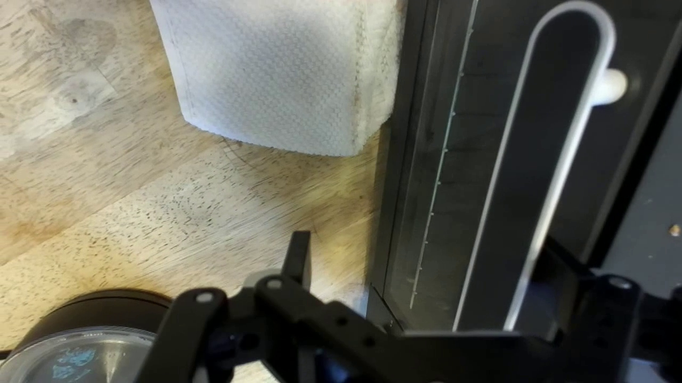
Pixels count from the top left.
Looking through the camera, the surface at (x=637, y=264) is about 0.16 meters away.
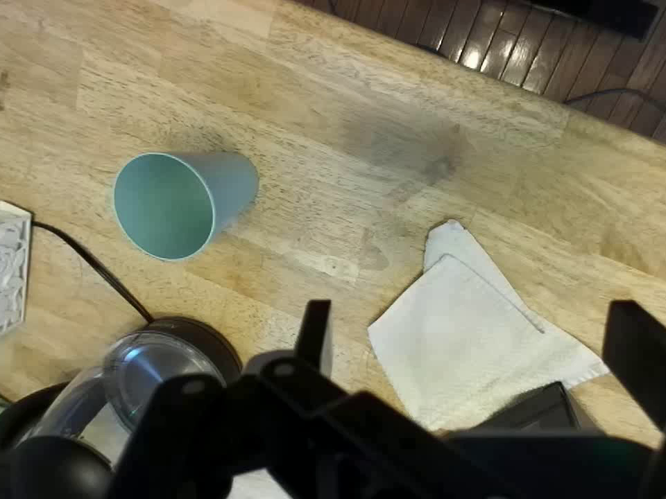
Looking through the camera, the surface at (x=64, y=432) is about 0.47 meters away.
